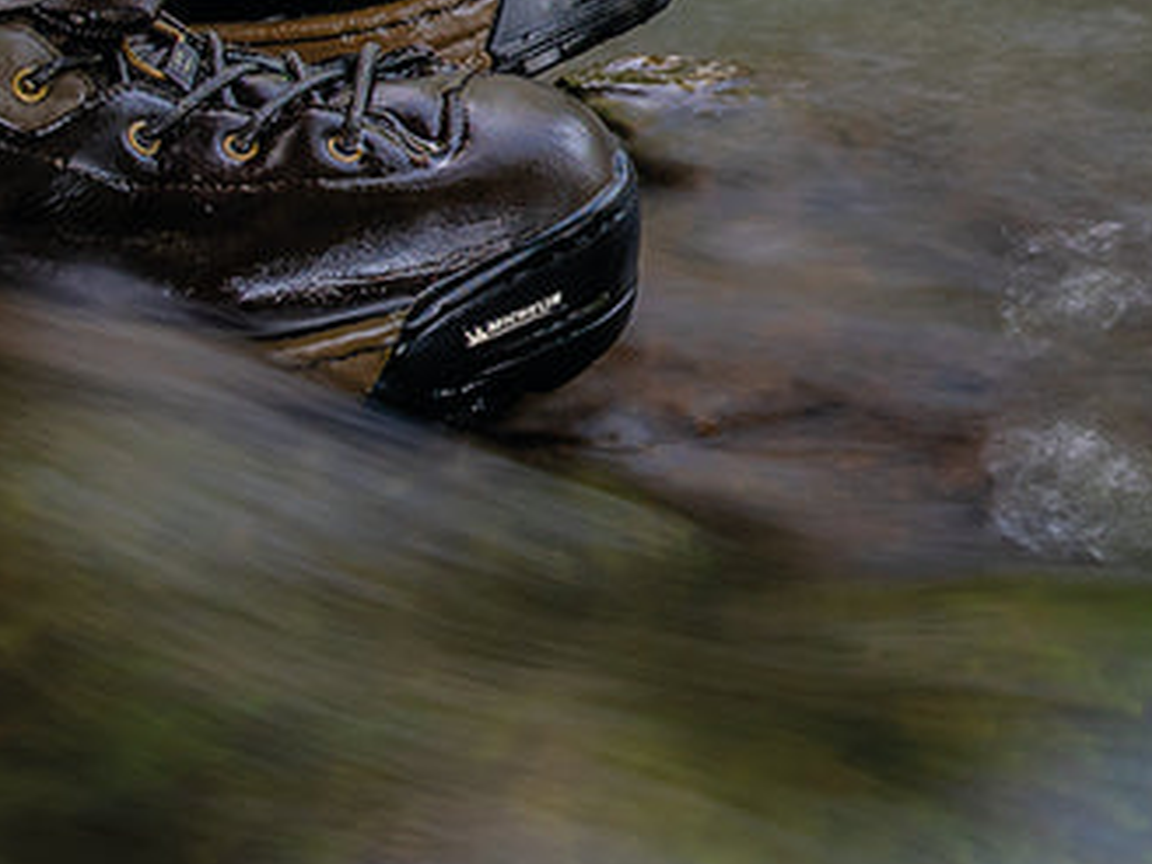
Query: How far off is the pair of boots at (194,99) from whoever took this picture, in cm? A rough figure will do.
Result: 108
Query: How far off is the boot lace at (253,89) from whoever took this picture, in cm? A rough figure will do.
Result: 109
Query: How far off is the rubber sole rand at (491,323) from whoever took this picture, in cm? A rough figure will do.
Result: 103
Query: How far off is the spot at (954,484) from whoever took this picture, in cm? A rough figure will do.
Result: 101
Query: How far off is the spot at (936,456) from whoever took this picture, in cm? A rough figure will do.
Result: 102
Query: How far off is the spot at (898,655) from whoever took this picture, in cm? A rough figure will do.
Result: 94
